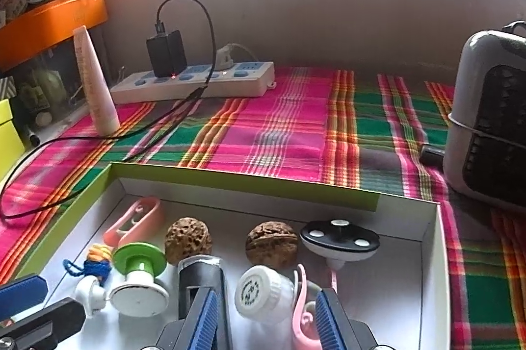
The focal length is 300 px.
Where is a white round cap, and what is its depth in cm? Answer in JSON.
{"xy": [262, 293], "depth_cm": 14.0}
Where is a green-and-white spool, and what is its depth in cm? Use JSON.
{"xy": [138, 274], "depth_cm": 15.3}
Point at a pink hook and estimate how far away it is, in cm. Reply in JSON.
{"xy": [305, 323], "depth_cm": 13.7}
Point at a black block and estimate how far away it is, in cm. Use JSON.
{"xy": [201, 273], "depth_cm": 15.5}
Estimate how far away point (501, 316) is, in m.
0.14
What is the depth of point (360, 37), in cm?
40.9
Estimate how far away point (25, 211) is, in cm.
25.2
